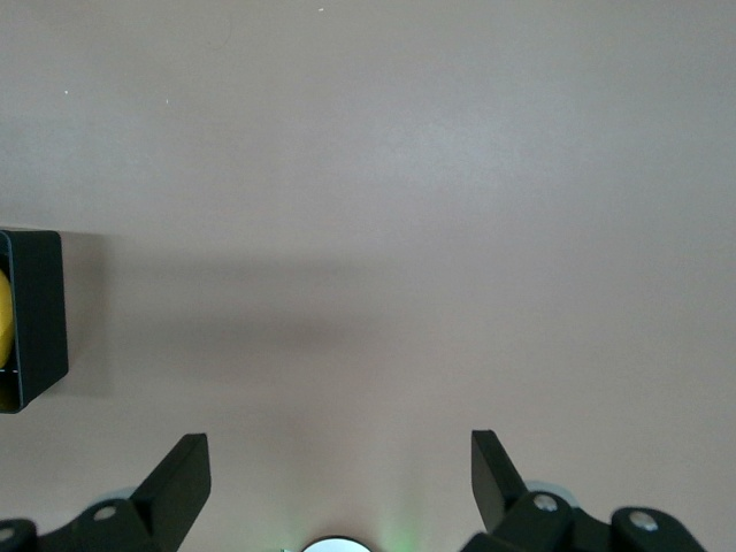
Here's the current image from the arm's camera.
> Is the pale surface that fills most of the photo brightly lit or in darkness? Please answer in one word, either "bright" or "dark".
Bright
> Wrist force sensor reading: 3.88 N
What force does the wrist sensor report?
3.88 N
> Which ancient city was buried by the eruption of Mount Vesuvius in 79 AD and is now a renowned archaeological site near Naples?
The city was Pompeii.
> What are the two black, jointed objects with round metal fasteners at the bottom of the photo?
Gripper fingers
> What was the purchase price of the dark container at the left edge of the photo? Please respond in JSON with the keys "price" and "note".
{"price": null, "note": "The price cannot be determined from the photo."}
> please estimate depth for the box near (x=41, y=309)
About 0.596 meters.
